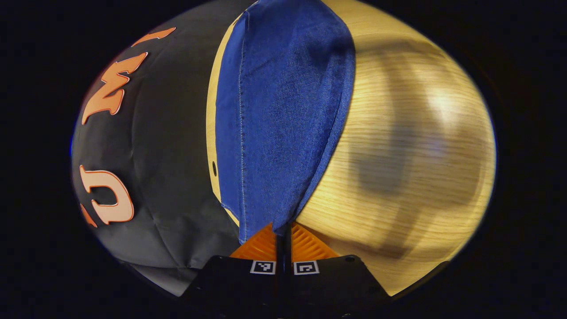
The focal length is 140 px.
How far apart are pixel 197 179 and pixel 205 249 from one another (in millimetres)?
414

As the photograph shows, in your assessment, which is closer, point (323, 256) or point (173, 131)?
point (323, 256)

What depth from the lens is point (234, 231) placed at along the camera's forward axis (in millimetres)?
617

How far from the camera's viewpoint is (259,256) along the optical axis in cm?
7.5

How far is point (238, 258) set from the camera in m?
0.066

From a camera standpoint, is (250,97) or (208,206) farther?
(208,206)

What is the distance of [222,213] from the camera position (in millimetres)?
633

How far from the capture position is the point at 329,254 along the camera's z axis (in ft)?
0.246

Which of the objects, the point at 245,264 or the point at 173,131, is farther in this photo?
the point at 173,131

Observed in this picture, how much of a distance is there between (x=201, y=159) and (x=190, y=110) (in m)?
0.264

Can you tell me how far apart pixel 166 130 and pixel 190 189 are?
12.80 inches

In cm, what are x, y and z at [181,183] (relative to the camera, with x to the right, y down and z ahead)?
(-45.6, 10.8, 51.7)

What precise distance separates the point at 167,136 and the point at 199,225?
0.494 m

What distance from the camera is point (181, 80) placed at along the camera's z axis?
0.409 m

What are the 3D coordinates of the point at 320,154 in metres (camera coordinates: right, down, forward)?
(0.028, -0.006, 0.105)

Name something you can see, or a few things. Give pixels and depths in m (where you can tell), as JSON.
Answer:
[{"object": "wooden table", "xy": [407, 145]}, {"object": "black booth wall", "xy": [168, 145], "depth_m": 0.451}]

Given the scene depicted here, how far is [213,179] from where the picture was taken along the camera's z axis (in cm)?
56.2

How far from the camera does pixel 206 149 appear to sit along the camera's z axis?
1.925ft
